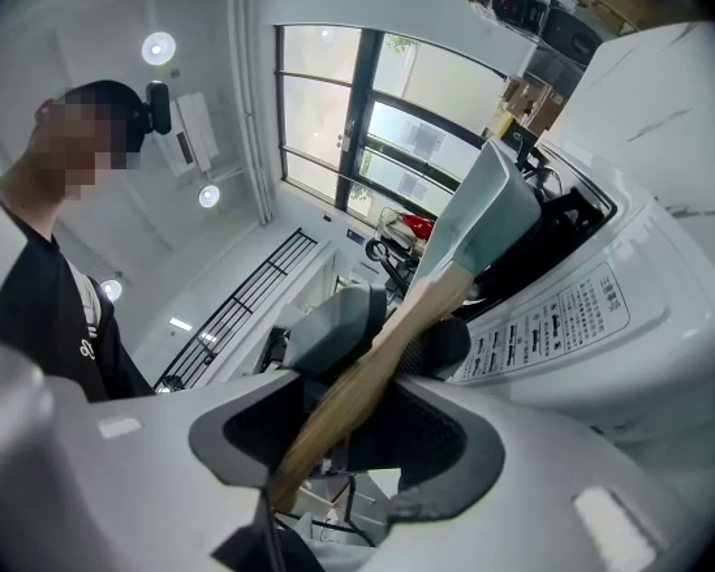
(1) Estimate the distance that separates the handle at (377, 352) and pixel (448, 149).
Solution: 3.23 meters.
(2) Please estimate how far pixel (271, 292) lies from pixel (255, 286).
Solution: 0.57 meters.
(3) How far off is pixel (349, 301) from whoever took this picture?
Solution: 0.08 meters.
